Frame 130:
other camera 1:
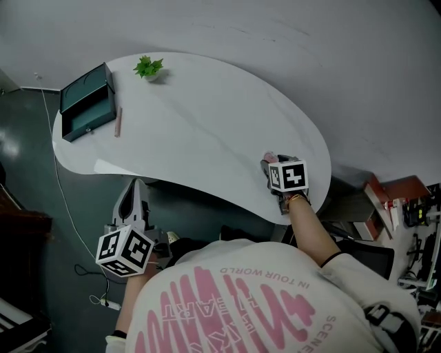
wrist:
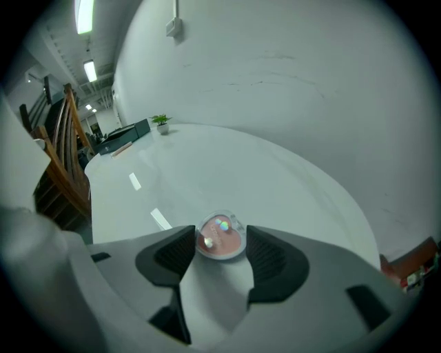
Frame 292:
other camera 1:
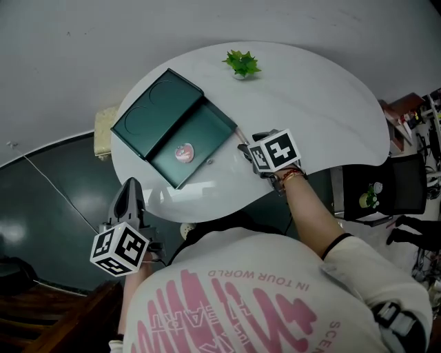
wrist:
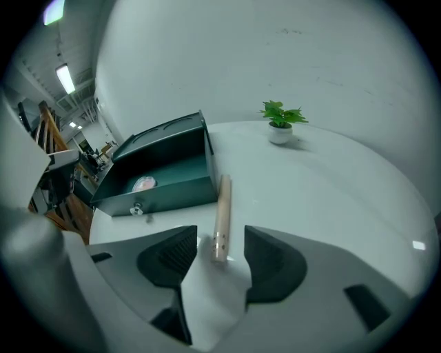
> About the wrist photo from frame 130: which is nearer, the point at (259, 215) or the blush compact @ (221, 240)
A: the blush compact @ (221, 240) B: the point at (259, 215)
A
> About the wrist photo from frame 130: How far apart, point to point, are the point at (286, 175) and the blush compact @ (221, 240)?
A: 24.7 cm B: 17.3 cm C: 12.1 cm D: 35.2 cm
B
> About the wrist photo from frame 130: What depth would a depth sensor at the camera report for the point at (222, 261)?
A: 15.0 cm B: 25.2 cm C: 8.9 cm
C
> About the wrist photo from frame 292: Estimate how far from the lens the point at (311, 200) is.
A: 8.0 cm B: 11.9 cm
B
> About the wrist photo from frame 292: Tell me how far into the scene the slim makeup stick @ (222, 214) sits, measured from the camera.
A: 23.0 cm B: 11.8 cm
B
